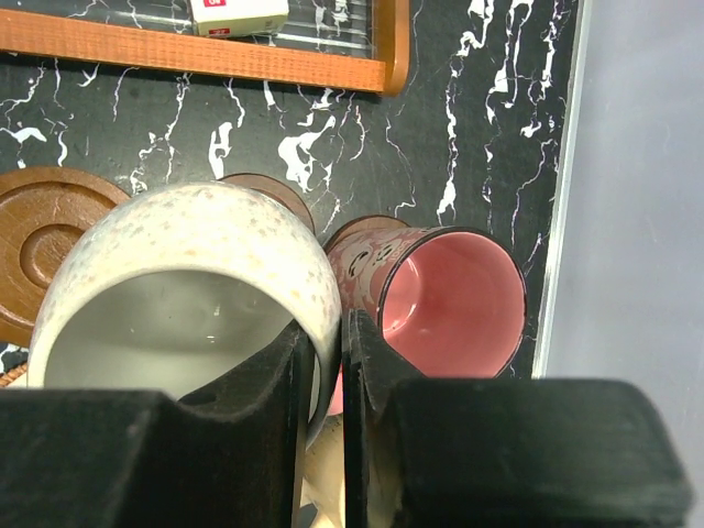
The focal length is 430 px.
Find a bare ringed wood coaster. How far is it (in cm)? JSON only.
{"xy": [265, 182], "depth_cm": 29.4}
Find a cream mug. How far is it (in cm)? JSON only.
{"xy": [123, 294], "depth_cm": 14.8}
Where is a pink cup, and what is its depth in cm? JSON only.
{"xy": [443, 290], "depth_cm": 30.0}
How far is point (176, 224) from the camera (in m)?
0.110
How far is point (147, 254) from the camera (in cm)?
10.1
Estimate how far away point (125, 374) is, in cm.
15.2
